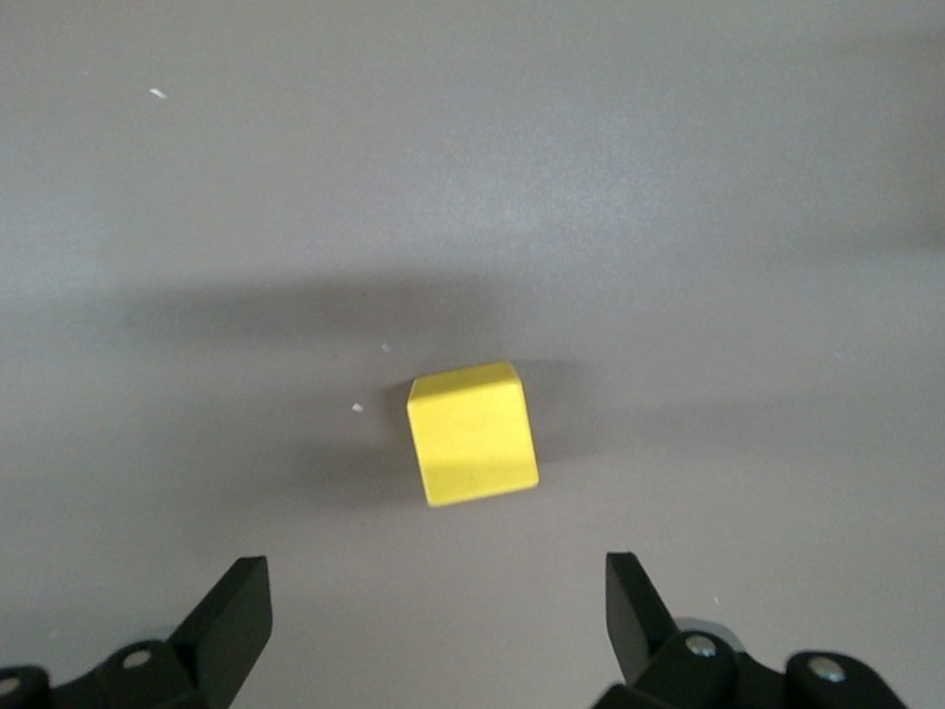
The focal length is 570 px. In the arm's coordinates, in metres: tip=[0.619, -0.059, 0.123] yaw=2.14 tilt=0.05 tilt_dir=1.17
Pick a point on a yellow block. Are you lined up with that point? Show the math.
Yellow block: pixel (467, 414)
Spot straight below the gripper: (443, 462)
Offset right in the picture ≈ 0.011 m
Offset up in the picture ≈ 0.021 m
Picture right, in the arm's axes = (cos(yaw), sin(yaw)) = (cos(2.14), sin(2.14)) = (-0.539, 0.842)
Picture up, in the arm's axes = (-sin(yaw), cos(yaw)) = (-0.842, -0.539)
Move = offset right * picture right + offset up * picture up = 0.011 * (-0.539, 0.842) + 0.021 * (-0.842, -0.539) = (-0.024, -0.002) m
Target = tip + move = (0.619, -0.059) + (-0.024, -0.002) = (0.595, -0.061) m
Distance to move = sqrt((-0.024)^2 + (-0.002)^2) = 0.024 m
Lined up (within 0.02 m)? 0.024 >= 0.02, so no
